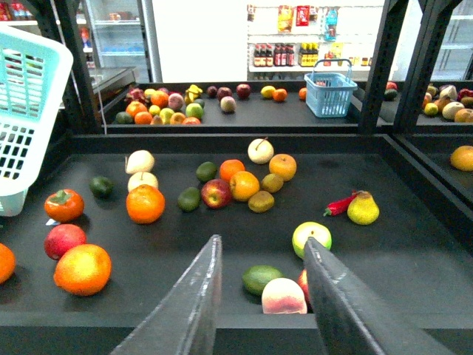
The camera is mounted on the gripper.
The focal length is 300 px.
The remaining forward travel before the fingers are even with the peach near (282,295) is 25.8 cm.
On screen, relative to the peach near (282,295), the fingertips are higher.
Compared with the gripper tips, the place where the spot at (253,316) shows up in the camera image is lower.
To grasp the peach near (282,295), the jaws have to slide right.
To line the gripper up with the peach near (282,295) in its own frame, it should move 7.0 cm to the right and 34.7 cm down.
